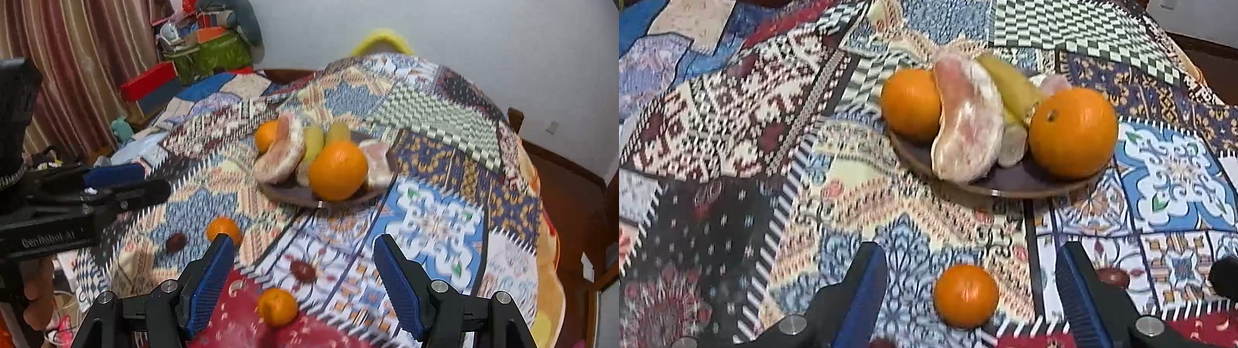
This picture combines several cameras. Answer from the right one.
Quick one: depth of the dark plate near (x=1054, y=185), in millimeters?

276 millimeters

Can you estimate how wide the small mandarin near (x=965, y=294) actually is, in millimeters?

37 millimeters

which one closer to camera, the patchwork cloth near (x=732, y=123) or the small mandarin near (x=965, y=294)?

the small mandarin

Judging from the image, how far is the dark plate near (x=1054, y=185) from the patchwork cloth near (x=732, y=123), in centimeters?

27.4 centimeters

